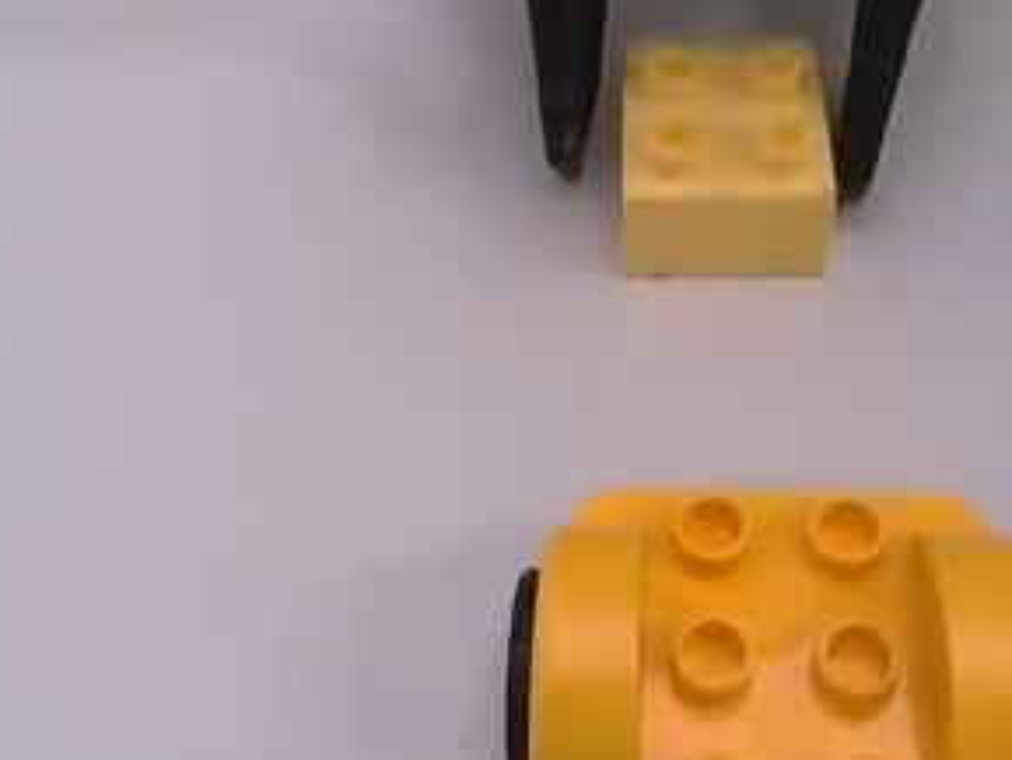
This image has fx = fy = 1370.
Query: Could the gripper sweep through the whole left half of the photo and hit the yellow block seen at (730,166)?
Result: no
Query: Would the yellow car survive a crop that discards the right half of the image?
Result: no
